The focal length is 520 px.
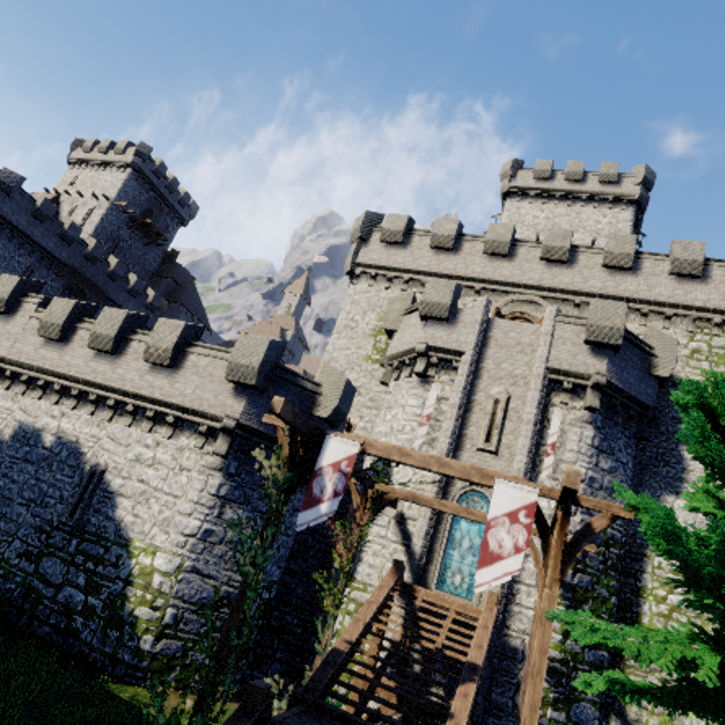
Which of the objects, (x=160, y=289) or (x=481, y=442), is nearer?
(x=481, y=442)

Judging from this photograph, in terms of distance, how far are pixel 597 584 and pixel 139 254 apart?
58563 millimetres

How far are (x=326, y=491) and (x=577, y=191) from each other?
38.2 meters

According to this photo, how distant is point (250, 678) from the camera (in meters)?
19.6

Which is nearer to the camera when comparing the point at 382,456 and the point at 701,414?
the point at 701,414

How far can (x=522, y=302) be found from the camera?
87.3ft

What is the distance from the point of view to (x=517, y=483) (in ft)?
33.1

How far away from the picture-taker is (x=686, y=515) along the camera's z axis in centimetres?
2077

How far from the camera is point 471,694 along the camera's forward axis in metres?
12.0

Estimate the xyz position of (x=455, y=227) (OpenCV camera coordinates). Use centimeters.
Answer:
(519, -757, 2850)

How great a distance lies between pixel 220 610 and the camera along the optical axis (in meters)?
18.2

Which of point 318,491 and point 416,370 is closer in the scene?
point 318,491

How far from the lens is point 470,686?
40.0 feet

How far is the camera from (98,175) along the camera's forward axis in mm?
59085

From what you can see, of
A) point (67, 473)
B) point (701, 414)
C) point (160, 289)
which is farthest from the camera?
point (160, 289)

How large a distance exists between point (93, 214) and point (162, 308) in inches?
484

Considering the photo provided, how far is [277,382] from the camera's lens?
65.2 feet

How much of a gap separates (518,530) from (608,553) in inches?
469

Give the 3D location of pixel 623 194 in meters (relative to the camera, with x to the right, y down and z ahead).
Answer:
(20.25, -13.09, 39.34)

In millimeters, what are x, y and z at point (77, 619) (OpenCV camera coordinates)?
(-9396, 8450, 17924)

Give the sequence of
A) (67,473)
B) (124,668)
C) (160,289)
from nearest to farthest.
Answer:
(124,668), (67,473), (160,289)

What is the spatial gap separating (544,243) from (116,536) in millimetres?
23187

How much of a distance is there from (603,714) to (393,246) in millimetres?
22869
